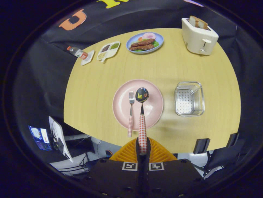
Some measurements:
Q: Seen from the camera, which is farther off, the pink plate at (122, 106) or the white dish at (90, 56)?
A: The white dish
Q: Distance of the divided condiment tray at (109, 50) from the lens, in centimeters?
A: About 47.4 cm
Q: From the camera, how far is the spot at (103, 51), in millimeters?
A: About 495 mm
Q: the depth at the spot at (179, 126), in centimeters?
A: About 26.3 cm
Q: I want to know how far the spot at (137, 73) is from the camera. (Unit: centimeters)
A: About 37.3 cm
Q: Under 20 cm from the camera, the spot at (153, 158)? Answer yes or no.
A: Yes
